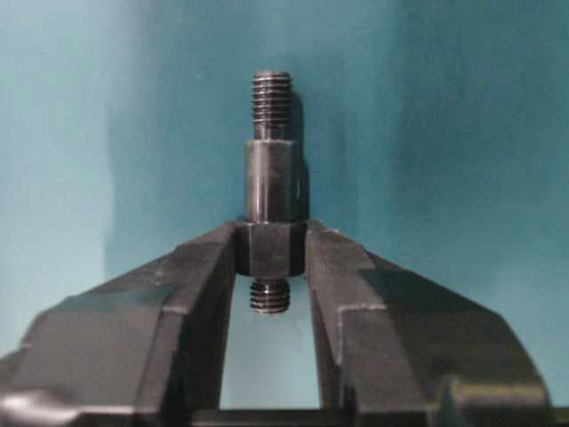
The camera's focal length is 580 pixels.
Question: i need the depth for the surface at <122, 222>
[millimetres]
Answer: 165 millimetres.

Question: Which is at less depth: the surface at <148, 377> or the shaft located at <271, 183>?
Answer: The surface at <148, 377>.

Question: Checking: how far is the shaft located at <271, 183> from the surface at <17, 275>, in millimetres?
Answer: 81 millimetres.

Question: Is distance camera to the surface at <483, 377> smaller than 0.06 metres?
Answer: No.

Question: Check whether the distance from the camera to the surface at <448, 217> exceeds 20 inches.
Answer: No.

